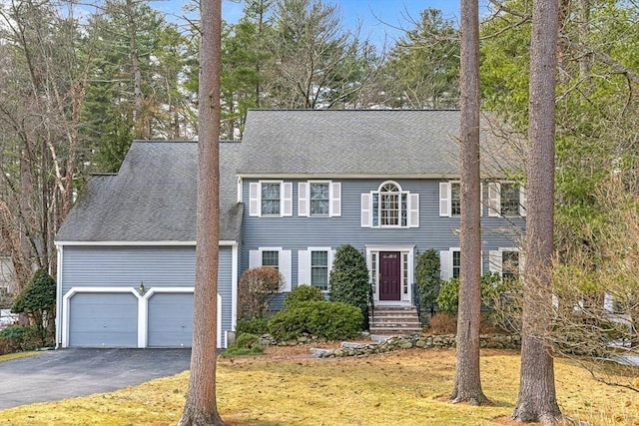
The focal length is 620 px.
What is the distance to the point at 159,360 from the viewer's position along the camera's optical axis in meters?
17.8

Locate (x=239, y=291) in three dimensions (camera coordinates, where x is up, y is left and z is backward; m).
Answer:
(-2.59, 2.64, -20.38)

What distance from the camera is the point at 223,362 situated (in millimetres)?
15547

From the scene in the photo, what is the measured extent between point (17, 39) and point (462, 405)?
2179cm

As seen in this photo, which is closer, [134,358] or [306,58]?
[134,358]

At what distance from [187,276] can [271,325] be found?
3.63 m

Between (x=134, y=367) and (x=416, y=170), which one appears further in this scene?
(x=416, y=170)

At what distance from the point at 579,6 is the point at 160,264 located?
14.7m

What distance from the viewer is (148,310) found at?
68.1 feet

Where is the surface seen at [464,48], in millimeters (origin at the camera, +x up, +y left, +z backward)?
(2771, -2444, -10430)

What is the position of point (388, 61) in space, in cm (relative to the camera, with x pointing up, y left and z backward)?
(820, -375, -3350)

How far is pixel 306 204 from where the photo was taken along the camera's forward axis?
2184 cm

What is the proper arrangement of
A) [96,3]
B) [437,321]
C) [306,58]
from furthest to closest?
1. [306,58]
2. [96,3]
3. [437,321]

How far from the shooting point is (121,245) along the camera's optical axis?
20.8 meters

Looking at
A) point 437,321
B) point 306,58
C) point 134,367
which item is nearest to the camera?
point 134,367

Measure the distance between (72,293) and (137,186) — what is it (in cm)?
474

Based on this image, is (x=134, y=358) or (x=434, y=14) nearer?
(x=134, y=358)

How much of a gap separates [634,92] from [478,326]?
6002 mm

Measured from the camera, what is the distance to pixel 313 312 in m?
19.1

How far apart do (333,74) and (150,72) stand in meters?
10.6

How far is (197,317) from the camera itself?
858 centimetres

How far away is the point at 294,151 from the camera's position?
22734 millimetres

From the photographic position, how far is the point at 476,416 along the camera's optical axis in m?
9.01
